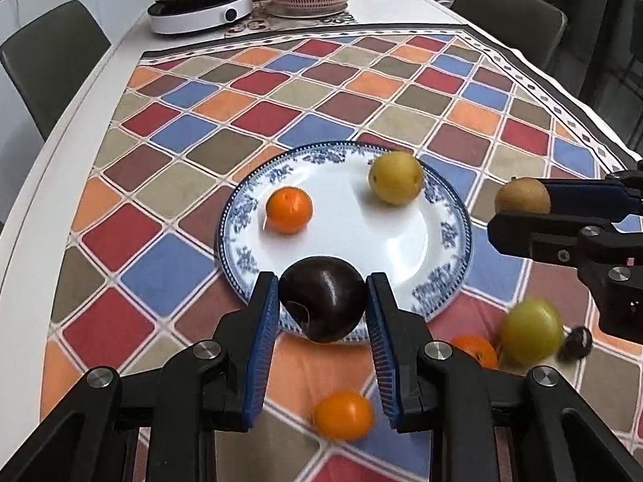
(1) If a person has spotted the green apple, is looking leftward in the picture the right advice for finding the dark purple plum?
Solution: yes
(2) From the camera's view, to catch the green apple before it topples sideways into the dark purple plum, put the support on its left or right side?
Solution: left
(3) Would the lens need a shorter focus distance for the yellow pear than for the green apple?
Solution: no
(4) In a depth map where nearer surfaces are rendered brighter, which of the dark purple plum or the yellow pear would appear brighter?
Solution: the dark purple plum
